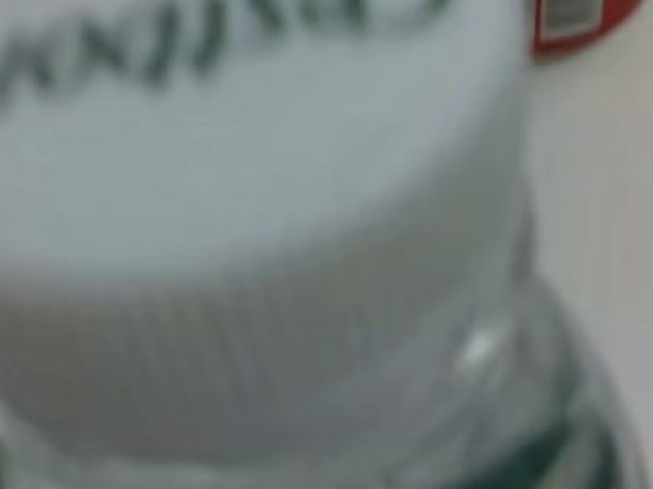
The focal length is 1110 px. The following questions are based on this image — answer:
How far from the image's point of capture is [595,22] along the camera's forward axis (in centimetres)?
27.0

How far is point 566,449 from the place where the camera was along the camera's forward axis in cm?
21.0

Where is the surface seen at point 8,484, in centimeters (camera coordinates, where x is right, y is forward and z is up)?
(-6.1, 21.9, -4.6)

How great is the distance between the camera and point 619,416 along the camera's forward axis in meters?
0.21

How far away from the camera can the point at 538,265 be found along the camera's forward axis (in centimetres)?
23.6

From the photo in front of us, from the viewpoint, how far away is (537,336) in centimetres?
22.5

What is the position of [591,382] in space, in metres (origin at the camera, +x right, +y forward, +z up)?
(0.051, 0.218, -0.027)

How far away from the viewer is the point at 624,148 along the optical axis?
0.26 m

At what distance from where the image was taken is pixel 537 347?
0.22m

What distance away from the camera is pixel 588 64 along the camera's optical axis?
274 millimetres

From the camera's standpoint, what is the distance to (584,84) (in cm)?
26.9
